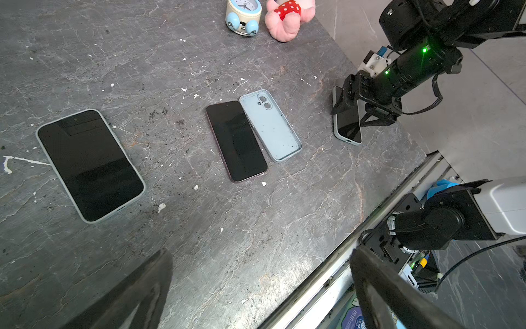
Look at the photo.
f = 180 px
[request] Is the gripper pointing at the pale blue case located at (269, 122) tightly enough, meaning within 1 centimeter?
[reply] no
[request] Quick sanity check: is the phone located at (103, 182) closer than 10 centimeters to the end effector tips?
[reply] no
[request] Along the viewing direction, how far away is the pale blue case in centimetres? Leave out the unit.
[reply] 38.0
